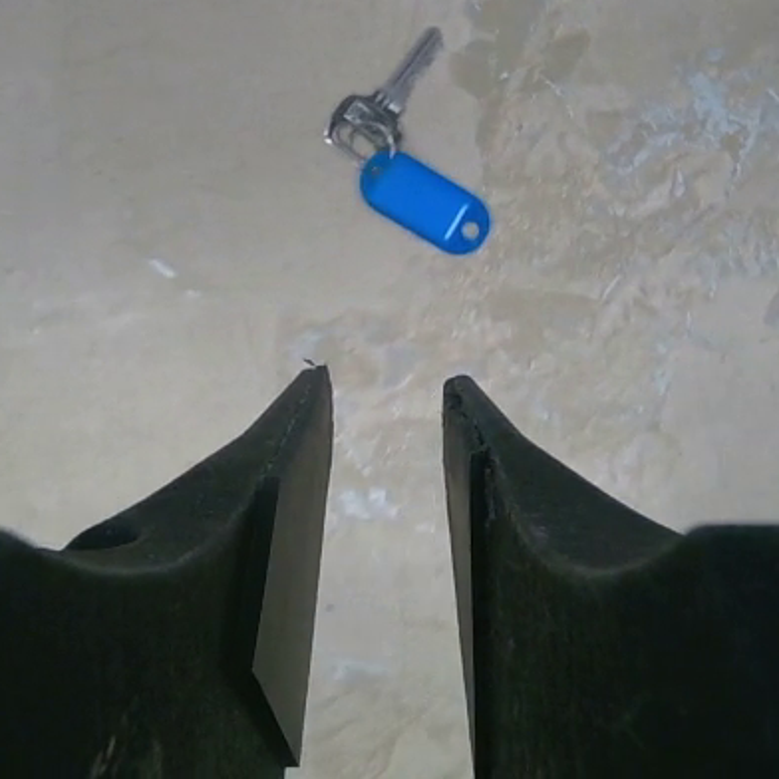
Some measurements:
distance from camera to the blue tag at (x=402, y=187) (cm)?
The range from the camera to the blue tag at (x=402, y=187) is 26.9 cm.
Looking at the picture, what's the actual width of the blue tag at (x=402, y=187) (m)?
To fit around the blue tag at (x=402, y=187), the fingers should spread 0.022 m.
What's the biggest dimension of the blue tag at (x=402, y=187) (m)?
Judging from the image, the blue tag at (x=402, y=187) is about 0.049 m long.
